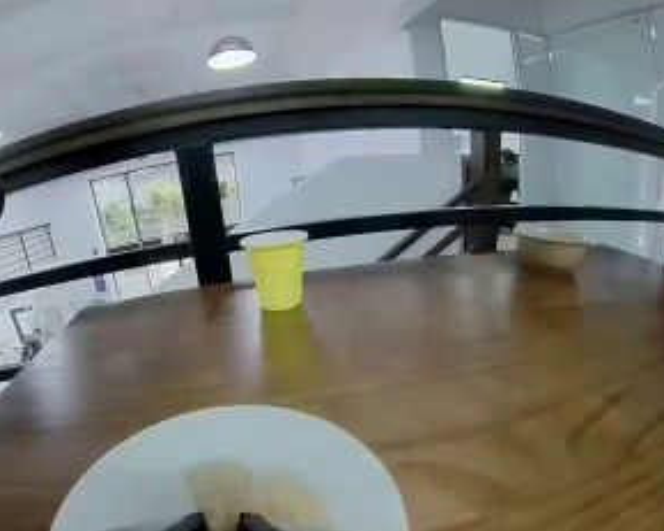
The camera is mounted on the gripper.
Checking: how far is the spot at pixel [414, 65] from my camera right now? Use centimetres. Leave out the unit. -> 309
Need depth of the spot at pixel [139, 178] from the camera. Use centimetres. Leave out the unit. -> 571
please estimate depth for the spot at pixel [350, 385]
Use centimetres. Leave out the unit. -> 23
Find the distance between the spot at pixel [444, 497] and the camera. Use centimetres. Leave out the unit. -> 14
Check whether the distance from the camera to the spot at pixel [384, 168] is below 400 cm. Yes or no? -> Yes
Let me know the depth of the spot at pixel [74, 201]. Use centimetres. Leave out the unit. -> 536
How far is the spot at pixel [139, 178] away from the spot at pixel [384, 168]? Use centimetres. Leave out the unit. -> 517
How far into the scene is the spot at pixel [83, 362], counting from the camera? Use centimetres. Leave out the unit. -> 27
